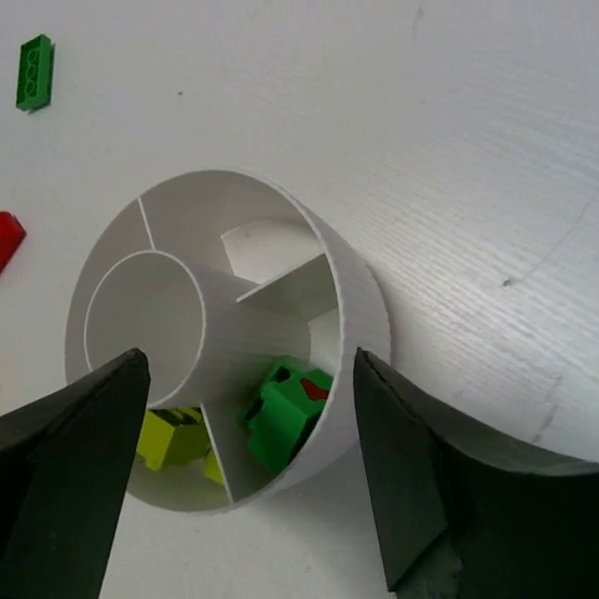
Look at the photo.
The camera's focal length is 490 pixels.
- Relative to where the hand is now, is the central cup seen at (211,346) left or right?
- left
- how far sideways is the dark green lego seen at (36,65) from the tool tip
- left by 21.2cm
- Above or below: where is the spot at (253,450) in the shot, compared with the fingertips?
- below
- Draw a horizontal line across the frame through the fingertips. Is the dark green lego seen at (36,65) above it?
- yes
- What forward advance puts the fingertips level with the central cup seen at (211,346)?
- about 1.9cm
